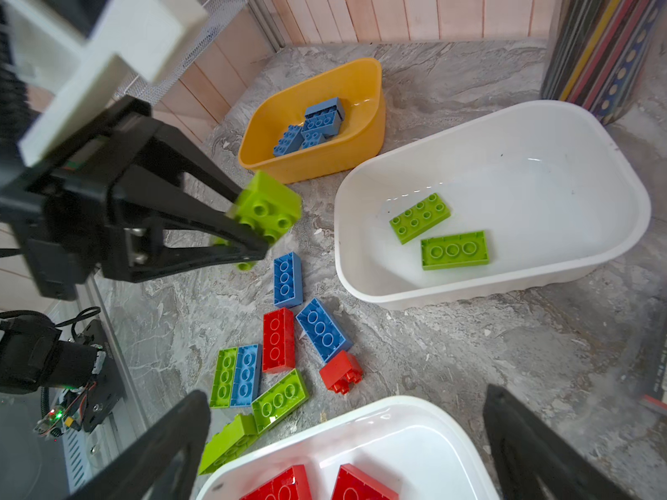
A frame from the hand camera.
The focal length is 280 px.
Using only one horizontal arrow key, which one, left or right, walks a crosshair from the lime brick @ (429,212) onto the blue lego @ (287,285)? left
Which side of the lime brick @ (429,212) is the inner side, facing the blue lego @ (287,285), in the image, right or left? left
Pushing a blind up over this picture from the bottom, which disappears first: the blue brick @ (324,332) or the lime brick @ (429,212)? the blue brick
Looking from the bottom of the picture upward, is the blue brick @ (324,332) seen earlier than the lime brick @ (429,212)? yes
